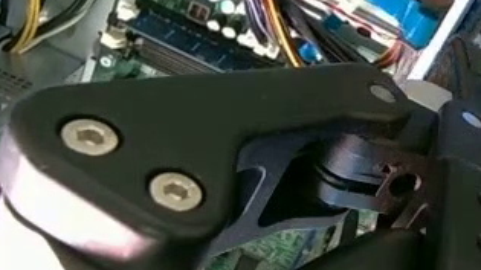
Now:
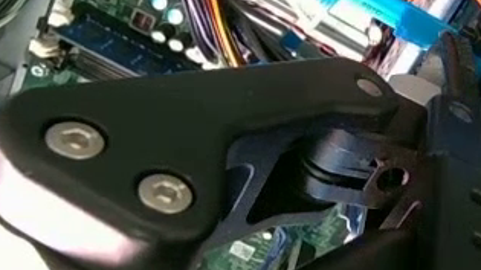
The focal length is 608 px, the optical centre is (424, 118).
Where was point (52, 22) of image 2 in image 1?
[121, 16]
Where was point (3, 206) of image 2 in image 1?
on the gripper
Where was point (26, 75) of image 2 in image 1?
[96, 66]
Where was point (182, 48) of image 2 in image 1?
[234, 34]
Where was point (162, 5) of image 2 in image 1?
out of view
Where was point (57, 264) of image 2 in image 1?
on the gripper
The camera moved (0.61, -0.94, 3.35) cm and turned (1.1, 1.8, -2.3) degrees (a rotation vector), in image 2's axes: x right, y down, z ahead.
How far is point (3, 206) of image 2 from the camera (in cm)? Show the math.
Match in image 1: it moves with the camera, so can't triangulate
Depth by eye ~ 6.9 cm
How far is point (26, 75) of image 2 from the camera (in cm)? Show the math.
Match in image 1: (96, 66)
Lens distortion: too large to triangulate
Depth by eye ~ 31.5 cm
